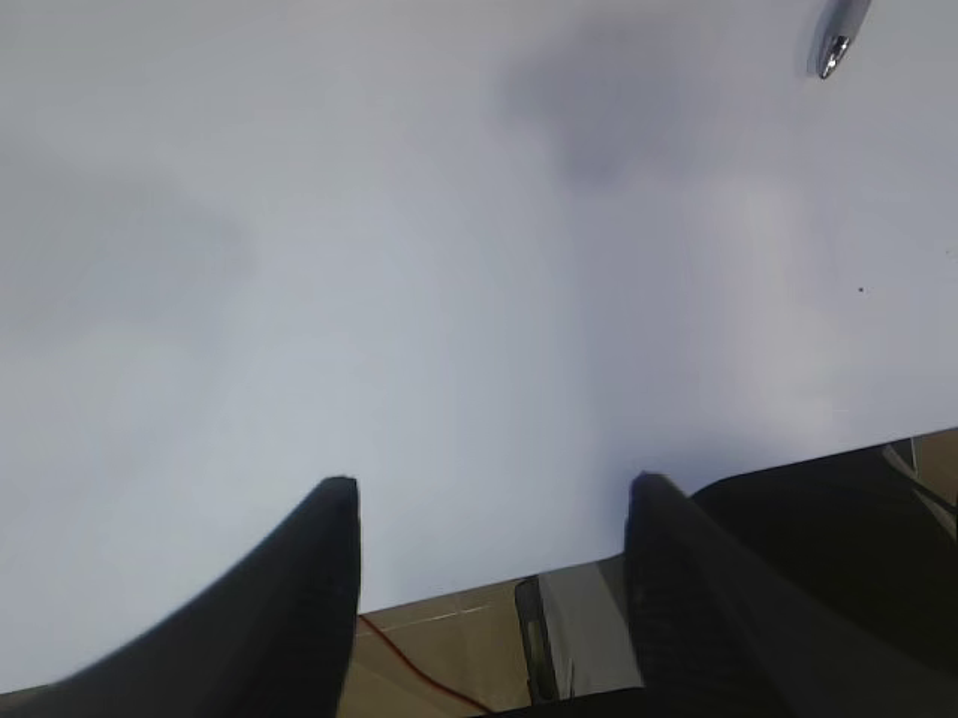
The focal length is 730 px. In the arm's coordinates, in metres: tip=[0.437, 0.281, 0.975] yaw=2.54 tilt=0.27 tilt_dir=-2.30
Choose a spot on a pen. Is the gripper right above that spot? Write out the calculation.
Pen: pixel (843, 21)
Spot straight below the gripper: (469, 362)
Gap right in the picture ≈ 0.150 m
Gap up in the picture ≈ 0.142 m
Picture right, in the arm's axes = (cos(yaw), sin(yaw)) = (cos(2.54), sin(2.54)) = (-0.824, 0.566)
Picture up, in the arm's axes = (-sin(yaw), cos(yaw)) = (-0.566, -0.824)
Move = gap right · picture right + gap up · picture up = 0.150 · (-0.824, 0.566) + 0.142 · (-0.566, -0.824) = (-0.204, -0.032) m
Target = tip + move = (0.437, 0.281) + (-0.204, -0.032) = (0.233, 0.249) m
Distance to move = √((-0.204)² + (-0.032)²) = 0.206 m
Lined up (within 0.02 m)? 0.206 ≥ 0.02, so no
